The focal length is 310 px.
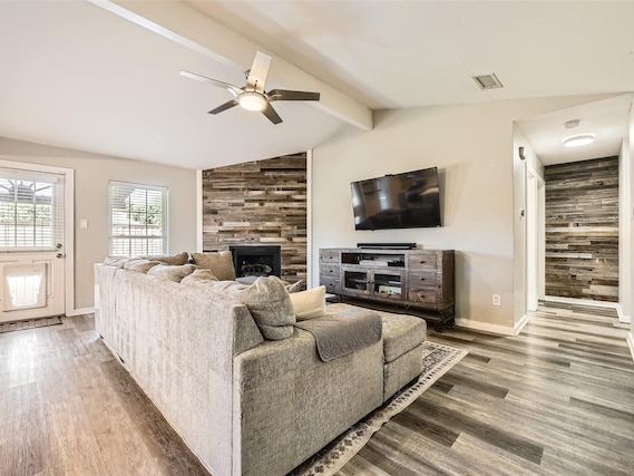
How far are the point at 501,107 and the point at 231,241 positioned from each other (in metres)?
4.48

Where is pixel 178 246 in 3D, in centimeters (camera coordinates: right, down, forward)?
(-252, 16, 553)

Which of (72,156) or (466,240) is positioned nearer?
(466,240)

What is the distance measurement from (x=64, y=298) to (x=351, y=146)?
4751 mm

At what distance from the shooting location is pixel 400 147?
4.24 metres

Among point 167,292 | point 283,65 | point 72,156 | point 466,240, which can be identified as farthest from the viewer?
point 72,156

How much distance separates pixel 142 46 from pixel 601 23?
3409mm

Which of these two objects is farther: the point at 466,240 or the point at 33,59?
the point at 466,240

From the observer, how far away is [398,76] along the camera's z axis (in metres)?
3.13

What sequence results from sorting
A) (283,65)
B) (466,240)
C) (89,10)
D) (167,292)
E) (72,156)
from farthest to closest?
1. (72,156)
2. (466,240)
3. (283,65)
4. (89,10)
5. (167,292)

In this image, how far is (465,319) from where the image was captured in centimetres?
373

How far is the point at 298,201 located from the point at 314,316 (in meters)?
3.83

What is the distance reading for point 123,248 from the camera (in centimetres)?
492

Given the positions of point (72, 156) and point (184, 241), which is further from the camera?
point (184, 241)

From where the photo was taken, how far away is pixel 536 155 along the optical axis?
483 cm

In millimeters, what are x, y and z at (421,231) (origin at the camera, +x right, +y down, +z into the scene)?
(1381, -91, 4062)

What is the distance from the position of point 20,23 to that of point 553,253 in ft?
23.9

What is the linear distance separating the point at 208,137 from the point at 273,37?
2.23 m

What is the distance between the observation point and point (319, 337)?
4.90 ft

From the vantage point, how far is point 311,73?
3270 millimetres

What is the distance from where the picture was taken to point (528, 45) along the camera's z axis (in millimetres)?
2351

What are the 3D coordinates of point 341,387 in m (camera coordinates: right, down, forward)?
(0.13, 0.78, 1.61)

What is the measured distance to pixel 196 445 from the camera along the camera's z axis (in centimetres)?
149
